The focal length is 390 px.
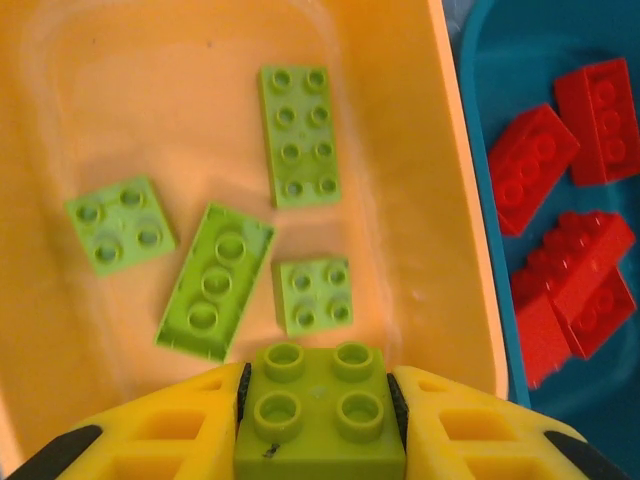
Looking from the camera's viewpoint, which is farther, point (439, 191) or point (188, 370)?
point (188, 370)

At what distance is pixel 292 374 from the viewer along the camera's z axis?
84 millimetres

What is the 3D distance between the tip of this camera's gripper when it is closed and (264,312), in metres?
0.096

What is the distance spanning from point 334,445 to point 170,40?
0.173 m

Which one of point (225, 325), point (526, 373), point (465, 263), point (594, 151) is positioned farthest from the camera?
point (594, 151)

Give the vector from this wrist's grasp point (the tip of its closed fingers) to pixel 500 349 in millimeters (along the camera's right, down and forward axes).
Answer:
(69, 7, 55)

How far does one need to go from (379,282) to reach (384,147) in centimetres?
6.7

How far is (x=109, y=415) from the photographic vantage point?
66 millimetres

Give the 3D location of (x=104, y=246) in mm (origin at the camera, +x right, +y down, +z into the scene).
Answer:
(-80, 2, 149)

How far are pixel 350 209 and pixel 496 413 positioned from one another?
0.137 meters

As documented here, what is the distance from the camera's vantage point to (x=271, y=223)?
0.610 ft

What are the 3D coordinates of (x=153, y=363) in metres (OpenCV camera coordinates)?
(-0.072, 0.054, 0.173)

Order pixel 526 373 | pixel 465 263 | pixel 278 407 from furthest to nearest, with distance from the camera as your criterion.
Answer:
pixel 526 373, pixel 465 263, pixel 278 407

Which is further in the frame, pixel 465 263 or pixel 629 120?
pixel 629 120

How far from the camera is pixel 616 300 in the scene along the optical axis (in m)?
0.222

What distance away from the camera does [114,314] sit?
168mm

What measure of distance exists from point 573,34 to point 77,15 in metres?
0.250

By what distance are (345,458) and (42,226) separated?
14.6 cm

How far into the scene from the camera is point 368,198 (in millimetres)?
194

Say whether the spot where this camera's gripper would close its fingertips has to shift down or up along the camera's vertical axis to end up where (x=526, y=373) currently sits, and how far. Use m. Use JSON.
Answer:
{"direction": "down", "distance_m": 0.032}

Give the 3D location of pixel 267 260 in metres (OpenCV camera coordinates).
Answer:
(-0.022, 0.009, 0.186)

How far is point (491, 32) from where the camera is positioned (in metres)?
0.195

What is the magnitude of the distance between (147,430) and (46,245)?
120mm

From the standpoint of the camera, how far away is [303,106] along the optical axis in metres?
0.180

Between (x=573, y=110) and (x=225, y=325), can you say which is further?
(x=573, y=110)

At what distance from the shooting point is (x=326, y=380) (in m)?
0.085

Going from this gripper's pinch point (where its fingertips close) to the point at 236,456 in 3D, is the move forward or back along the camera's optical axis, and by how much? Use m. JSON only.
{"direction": "back", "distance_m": 0.028}
